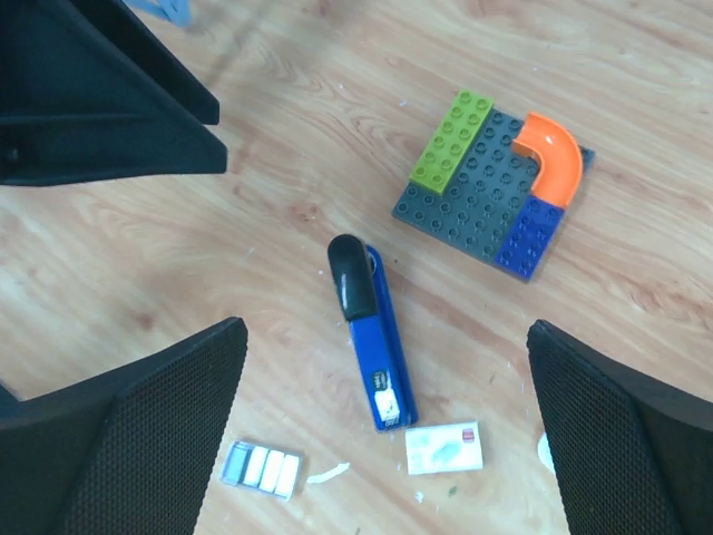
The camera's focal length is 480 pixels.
The straight-line distance between the gripper tips and the small white printed cardboard box at x=442, y=446 is 23.2 centimetres.
